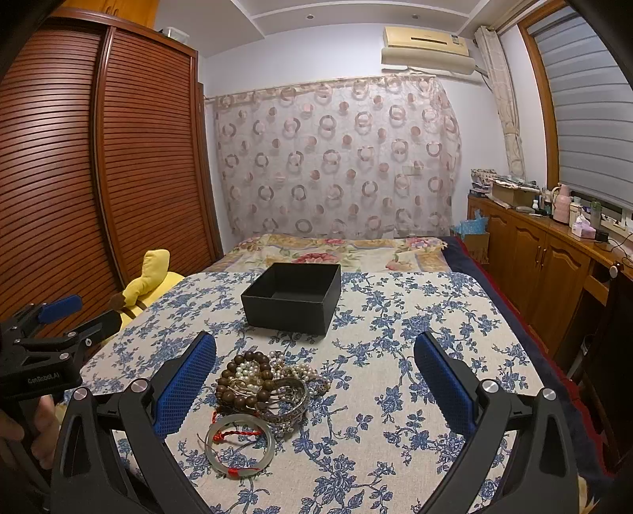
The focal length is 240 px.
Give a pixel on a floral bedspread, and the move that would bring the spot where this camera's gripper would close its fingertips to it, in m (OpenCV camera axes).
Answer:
(336, 249), offset (0.128, -0.140, 1.328)

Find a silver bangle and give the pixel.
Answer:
(291,399)

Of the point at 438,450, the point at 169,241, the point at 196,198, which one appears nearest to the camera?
the point at 438,450

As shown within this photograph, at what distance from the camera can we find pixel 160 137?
0.913 meters

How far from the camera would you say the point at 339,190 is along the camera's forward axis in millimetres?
2136

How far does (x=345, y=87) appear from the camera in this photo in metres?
1.744

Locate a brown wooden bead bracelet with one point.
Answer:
[241, 382]

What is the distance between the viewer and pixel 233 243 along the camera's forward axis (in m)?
2.503

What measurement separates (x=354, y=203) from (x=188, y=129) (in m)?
1.530

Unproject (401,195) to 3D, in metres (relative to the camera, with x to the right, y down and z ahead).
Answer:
(0.785, -0.645, 2.057)

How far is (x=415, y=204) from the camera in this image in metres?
2.050

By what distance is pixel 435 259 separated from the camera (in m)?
1.197

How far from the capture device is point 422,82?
1575 mm

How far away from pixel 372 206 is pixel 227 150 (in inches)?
59.41

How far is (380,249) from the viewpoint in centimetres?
140.3

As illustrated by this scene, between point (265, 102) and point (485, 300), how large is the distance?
234.9cm

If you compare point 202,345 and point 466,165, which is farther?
point 466,165

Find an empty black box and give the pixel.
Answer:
[295,297]

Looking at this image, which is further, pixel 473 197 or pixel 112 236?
pixel 473 197

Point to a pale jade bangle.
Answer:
[240, 445]

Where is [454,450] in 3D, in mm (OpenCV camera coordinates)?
(130, 172, 150)

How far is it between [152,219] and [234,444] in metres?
1.089
